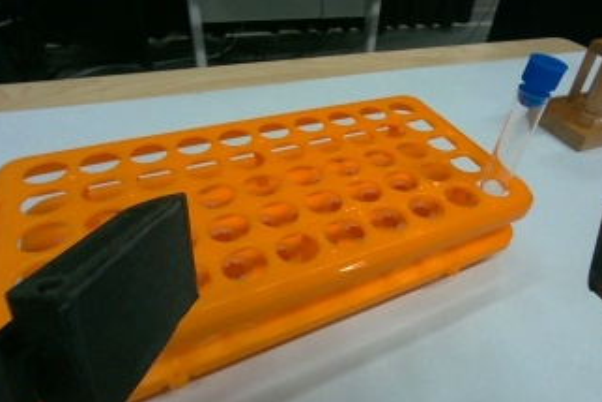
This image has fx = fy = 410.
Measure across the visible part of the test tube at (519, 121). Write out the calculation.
Actual size ≈ 7.1 cm
Edges: (486, 192), (551, 57)
Size in pixels = √((551 - 486)² + (192 - 57)²) = 150 px
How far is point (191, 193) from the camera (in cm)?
18.9
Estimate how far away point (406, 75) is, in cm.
43.6
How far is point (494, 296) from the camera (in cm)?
22.0
